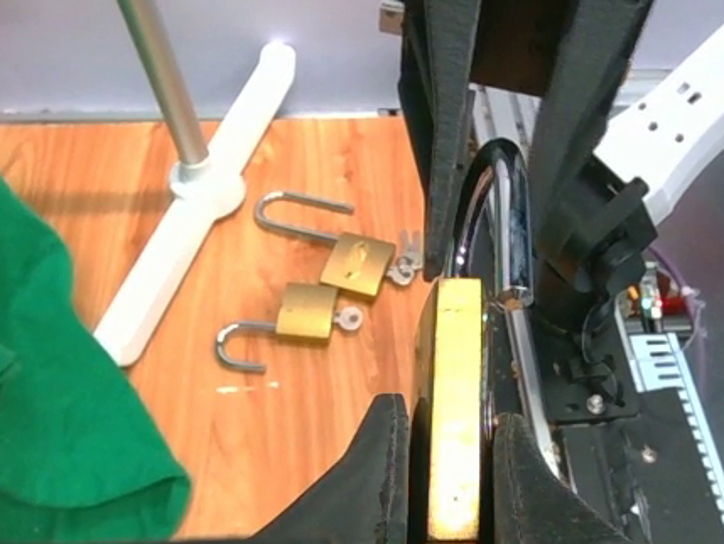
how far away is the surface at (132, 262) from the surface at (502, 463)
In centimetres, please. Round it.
approx. 54 centimetres
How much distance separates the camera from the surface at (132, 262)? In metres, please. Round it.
approx. 0.60 metres
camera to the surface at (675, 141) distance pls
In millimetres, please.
approx. 435 millimetres
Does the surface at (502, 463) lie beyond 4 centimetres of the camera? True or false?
true
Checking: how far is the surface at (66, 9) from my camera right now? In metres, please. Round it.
approx. 0.71 metres
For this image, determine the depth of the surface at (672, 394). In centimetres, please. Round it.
approx. 51 centimetres
